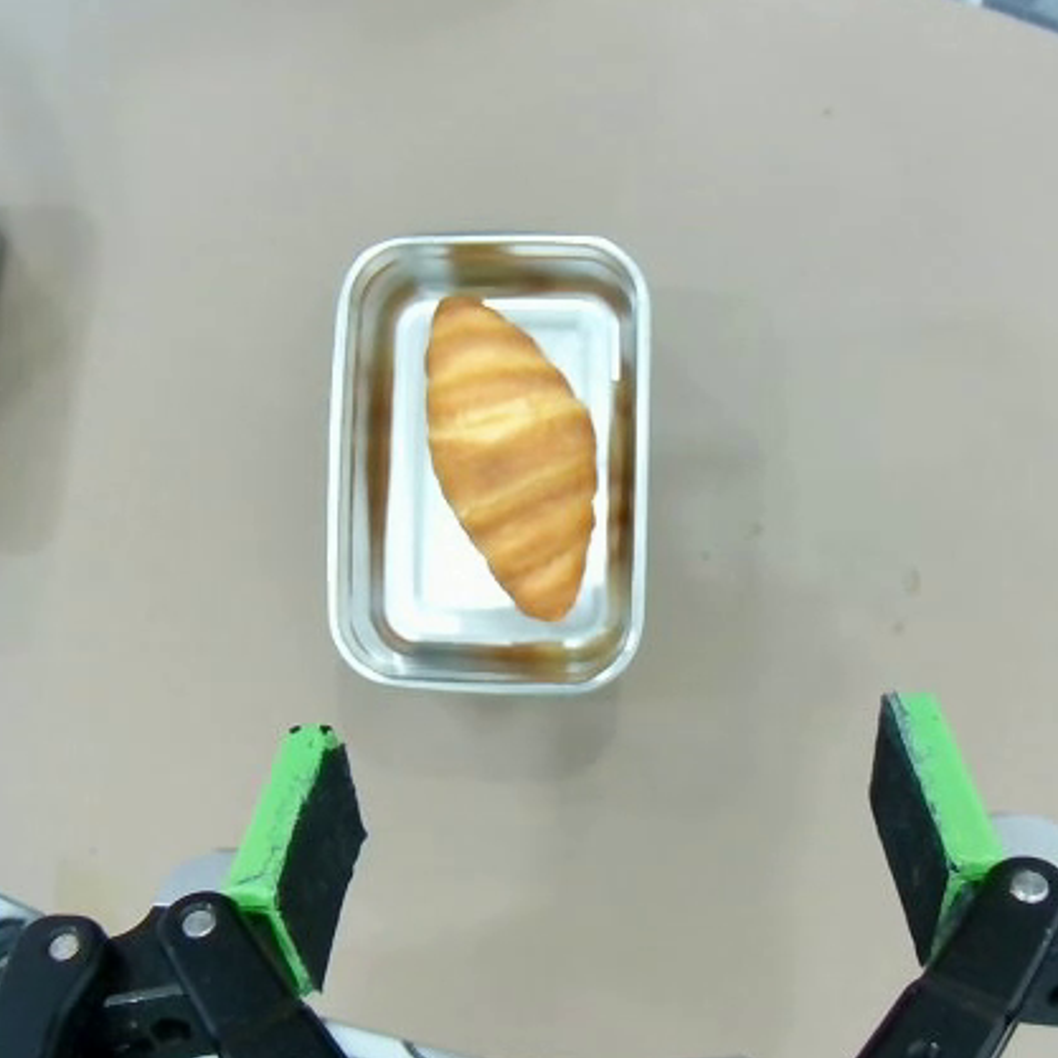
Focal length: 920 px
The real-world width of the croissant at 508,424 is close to 66 mm.
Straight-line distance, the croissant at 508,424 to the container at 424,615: 105 mm.
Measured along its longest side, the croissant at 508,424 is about 126 mm.
